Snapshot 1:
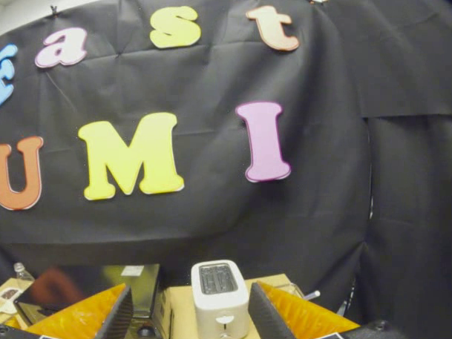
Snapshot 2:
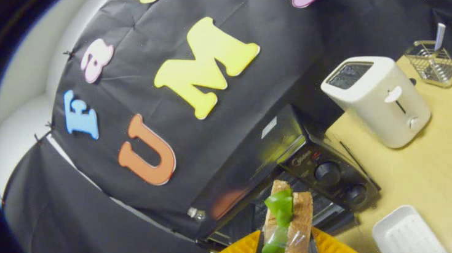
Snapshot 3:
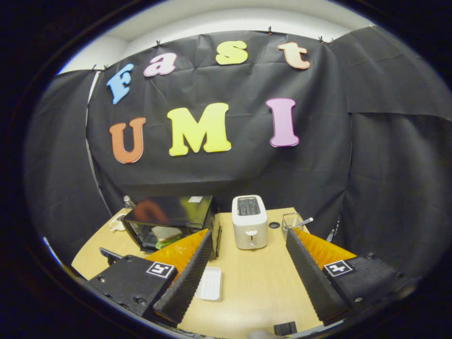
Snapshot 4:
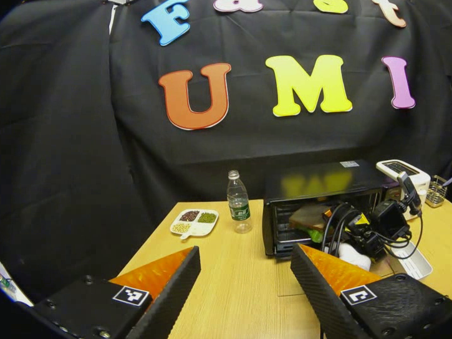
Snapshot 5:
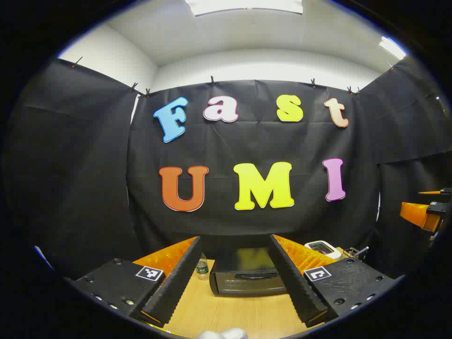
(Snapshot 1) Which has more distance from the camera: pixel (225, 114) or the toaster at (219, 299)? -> pixel (225, 114)
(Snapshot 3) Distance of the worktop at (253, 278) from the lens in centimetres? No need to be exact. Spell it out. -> thirty-six centimetres
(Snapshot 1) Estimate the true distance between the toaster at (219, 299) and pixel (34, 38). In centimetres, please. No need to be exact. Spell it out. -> one hundred thirty-two centimetres
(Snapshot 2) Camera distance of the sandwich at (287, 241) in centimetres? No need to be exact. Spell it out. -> ten centimetres
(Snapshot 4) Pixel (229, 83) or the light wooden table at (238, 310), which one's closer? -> the light wooden table at (238, 310)
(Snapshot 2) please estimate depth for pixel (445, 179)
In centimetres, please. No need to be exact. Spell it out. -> fourteen centimetres
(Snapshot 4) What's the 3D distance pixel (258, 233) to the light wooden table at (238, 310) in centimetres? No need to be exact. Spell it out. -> twenty-nine centimetres
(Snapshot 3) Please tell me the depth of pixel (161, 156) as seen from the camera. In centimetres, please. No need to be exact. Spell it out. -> eighty-four centimetres
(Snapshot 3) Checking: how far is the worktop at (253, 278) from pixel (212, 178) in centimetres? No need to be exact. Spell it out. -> sixty-one centimetres
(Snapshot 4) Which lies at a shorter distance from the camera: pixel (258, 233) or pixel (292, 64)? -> pixel (258, 233)
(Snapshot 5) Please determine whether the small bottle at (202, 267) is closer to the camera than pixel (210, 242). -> yes
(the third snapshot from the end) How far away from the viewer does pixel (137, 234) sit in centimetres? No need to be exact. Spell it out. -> forty-nine centimetres
